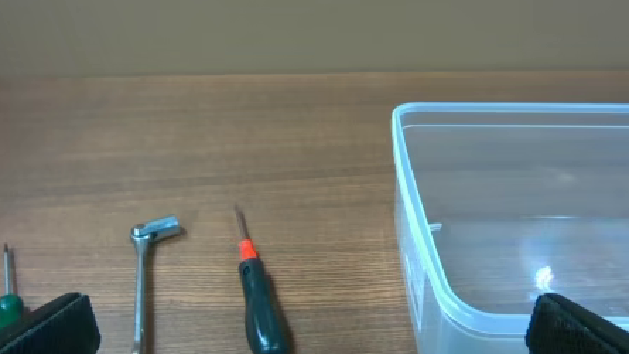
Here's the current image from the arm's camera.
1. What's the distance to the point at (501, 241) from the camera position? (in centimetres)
It's 35.2 centimetres away.
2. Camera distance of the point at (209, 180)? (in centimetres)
42.0 centimetres or so.
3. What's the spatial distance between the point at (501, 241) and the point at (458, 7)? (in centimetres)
Just about 34.7 centimetres.
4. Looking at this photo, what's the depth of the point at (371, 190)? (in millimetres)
I'd say 406 millimetres.
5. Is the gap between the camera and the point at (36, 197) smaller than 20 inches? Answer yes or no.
Yes
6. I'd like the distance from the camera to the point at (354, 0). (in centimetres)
56.5 centimetres, roughly.
